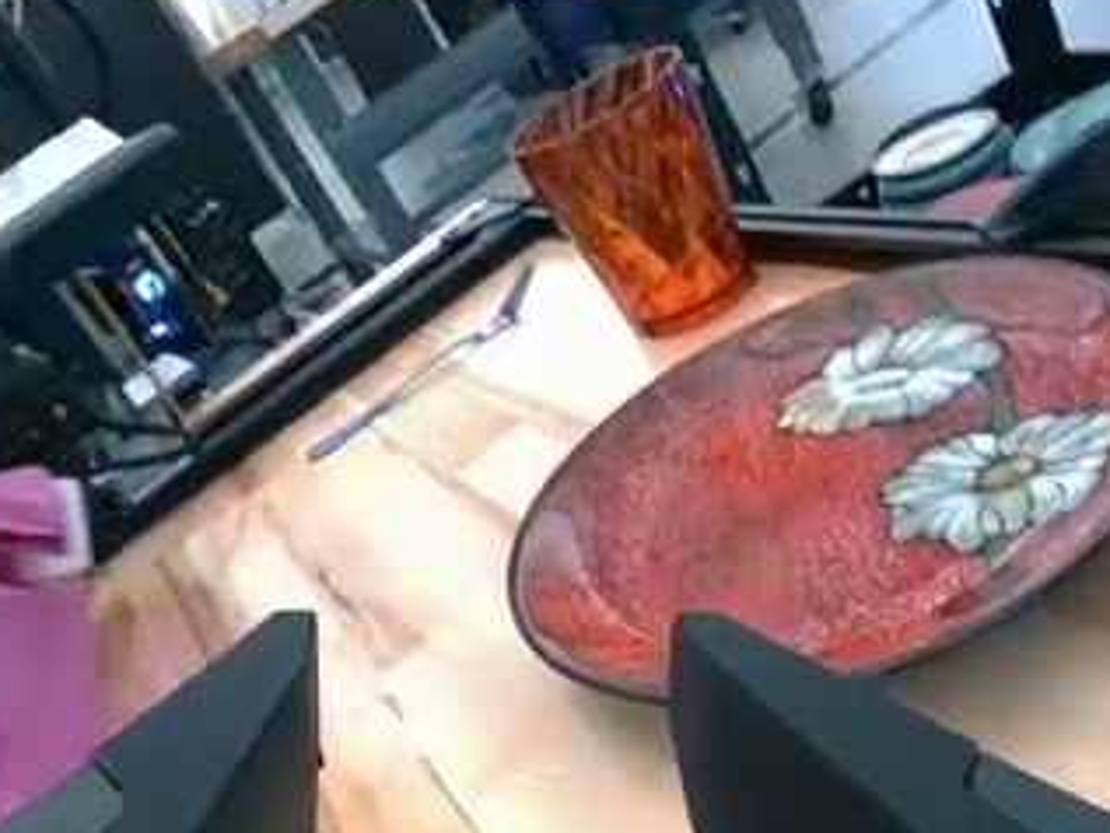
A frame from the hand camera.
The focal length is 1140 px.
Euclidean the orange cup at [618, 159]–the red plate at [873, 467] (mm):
223
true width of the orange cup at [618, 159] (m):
0.078
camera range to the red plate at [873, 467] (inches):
14.6
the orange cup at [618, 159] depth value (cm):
53.3
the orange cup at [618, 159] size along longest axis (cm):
14.0
